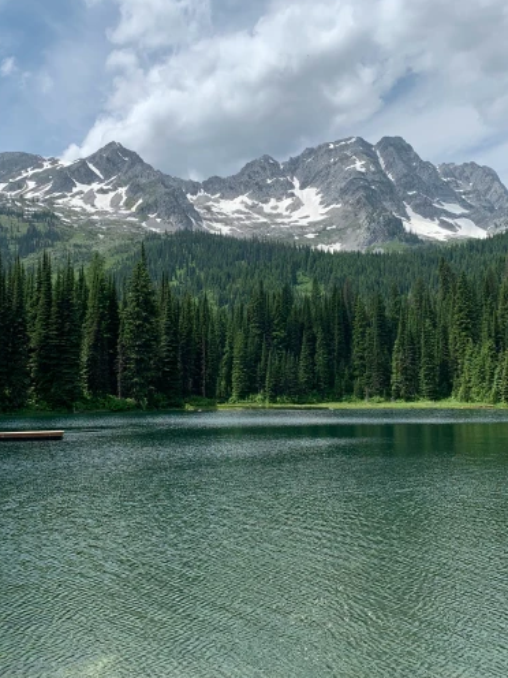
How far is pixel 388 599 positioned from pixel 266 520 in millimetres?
11773

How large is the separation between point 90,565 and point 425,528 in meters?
15.3

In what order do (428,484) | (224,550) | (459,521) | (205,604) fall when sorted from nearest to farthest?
(205,604), (224,550), (459,521), (428,484)

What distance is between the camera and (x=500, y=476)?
4661 cm

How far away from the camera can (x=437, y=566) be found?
25947 mm

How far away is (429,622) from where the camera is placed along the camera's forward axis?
67.0 ft

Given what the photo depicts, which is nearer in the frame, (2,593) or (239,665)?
(239,665)

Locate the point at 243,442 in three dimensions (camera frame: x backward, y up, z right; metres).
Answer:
(-71.85, -11.01, -1.18)

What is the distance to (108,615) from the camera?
67.3 ft

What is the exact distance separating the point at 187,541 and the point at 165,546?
1.07 m

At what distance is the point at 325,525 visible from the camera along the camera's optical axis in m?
32.2

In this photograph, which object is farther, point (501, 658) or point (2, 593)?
point (2, 593)

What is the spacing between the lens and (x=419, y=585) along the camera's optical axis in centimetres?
2367

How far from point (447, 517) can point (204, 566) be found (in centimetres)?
1434

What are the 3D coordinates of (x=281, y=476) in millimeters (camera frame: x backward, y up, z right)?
(-47347, -9576, 1888)

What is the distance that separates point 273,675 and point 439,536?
51.1 feet

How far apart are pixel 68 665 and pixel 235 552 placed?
35.8 feet

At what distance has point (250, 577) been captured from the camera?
24266mm

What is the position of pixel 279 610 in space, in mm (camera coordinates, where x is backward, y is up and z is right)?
(-21026, -8273, 735)

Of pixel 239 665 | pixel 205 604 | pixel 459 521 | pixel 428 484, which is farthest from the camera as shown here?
pixel 428 484

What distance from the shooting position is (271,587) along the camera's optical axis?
23.2 metres

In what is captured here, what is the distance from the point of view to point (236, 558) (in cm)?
2668

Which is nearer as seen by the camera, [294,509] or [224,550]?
[224,550]
